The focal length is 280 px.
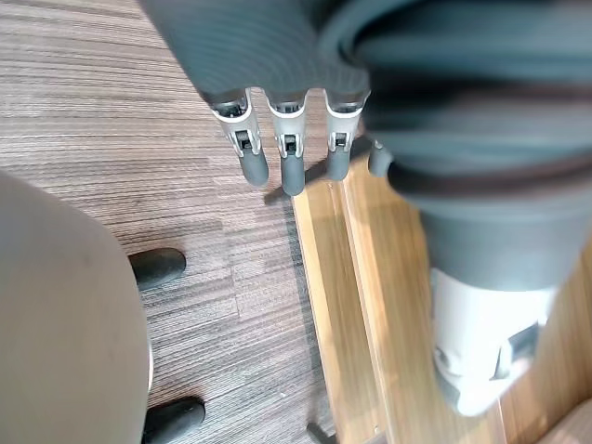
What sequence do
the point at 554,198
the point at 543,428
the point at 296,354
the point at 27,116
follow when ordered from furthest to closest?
1. the point at 296,354
2. the point at 27,116
3. the point at 543,428
4. the point at 554,198

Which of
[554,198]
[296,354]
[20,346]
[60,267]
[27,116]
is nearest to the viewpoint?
[554,198]

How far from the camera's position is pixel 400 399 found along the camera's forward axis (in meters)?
0.38

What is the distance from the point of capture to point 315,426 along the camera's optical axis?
0.59 metres

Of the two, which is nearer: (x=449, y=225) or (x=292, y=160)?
(x=449, y=225)

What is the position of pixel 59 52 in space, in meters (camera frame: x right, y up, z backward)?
(-0.397, 0.284, -0.483)

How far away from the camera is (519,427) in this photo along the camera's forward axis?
22.9 centimetres

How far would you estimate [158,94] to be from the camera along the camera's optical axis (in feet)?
1.77

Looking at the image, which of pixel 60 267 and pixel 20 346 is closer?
pixel 20 346

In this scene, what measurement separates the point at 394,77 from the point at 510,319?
7.2cm

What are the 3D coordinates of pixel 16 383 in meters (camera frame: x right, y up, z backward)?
(-0.107, -0.062, -0.106)

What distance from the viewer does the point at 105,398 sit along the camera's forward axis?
0.477 ft

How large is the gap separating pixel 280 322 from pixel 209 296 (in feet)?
0.53

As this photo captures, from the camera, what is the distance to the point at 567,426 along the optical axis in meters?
0.25

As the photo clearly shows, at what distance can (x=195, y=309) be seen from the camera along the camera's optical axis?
0.53 m

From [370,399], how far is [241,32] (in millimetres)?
632

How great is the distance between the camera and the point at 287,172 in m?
0.14

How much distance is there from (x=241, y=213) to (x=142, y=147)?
0.21 meters

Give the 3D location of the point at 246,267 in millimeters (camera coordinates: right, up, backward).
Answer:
(-101, -95, -577)

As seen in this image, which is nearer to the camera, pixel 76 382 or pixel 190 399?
pixel 76 382

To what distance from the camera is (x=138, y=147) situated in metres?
0.52

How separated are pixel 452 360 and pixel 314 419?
2.127 ft

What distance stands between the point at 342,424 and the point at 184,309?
14.58 inches
